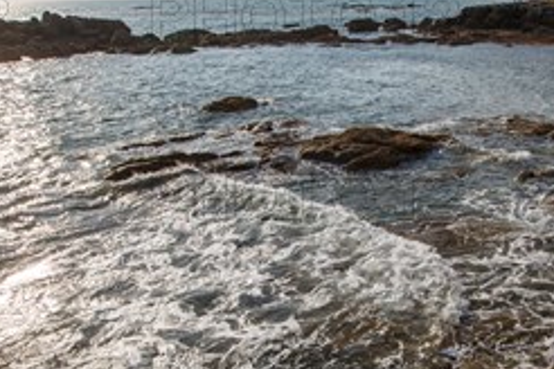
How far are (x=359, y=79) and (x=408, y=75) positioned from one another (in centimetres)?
318

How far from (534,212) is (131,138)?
14.1 meters

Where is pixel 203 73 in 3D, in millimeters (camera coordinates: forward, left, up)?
(40336, 4227, 6692)

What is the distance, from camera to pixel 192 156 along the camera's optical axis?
1770 centimetres

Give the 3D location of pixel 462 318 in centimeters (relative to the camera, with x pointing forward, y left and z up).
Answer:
(752, -240, -173)

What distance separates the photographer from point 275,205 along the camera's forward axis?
13227 millimetres

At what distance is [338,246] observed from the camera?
34.8 ft

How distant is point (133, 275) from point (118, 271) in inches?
14.9

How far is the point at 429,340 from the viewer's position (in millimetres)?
7116

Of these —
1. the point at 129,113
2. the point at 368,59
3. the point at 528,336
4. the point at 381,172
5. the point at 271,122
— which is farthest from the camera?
the point at 368,59

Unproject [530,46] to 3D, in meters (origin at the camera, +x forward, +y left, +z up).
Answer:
(50.18, -21.19, 11.48)

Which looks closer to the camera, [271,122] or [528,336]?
[528,336]

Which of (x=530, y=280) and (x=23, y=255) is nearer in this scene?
(x=530, y=280)

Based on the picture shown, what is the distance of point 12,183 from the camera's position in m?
16.7

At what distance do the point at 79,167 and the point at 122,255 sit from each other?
7466 mm

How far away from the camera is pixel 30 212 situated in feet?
46.1

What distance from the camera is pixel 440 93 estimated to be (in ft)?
91.5

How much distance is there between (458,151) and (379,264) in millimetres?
8240

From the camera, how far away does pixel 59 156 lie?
64.2 feet

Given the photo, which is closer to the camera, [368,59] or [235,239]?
[235,239]

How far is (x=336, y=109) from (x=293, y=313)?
1757 cm

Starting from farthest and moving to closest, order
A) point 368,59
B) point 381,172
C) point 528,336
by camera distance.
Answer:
1. point 368,59
2. point 381,172
3. point 528,336

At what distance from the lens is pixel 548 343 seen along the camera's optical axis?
6.71 metres
